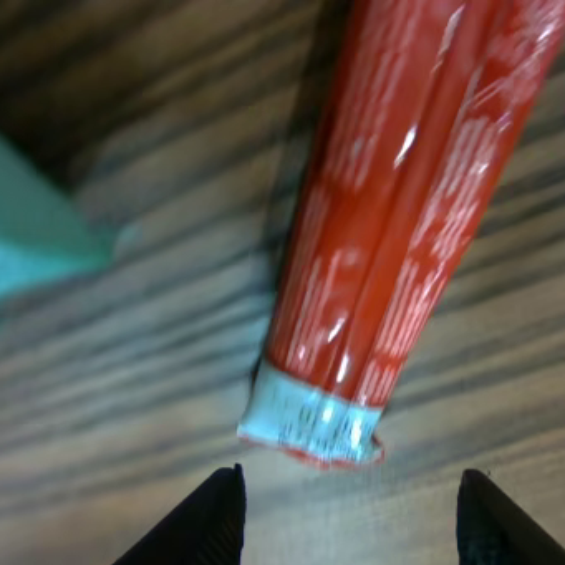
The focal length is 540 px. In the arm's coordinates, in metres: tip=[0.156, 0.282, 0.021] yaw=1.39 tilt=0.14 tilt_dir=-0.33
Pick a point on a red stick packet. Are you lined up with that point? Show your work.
Red stick packet: pixel (444, 60)
Going straight down, the gripper lands at: (351, 409)
Offset right in the image ≈ 0.013 m
Offset up in the image ≈ 0.067 m
Image right, in the arm's axes = (cos(yaw), sin(yaw)) = (cos(1.39), sin(1.39)) = (0.180, 0.984)
Image up, in the arm's axes = (-sin(yaw), cos(yaw)) = (-0.984, 0.180)
Move = offset right × image right + offset up × image up = 0.013 × (0.180, 0.984) + 0.067 × (-0.984, 0.180) = (-0.064, 0.025) m
Goal = tip + move = (0.156, 0.282) + (-0.064, 0.025) = (0.092, 0.307) m
Length of the move = √((-0.064)² + 0.025²) = 0.069 m
Lined up (within 0.02 m)? 0.069 ≥ 0.02, so no
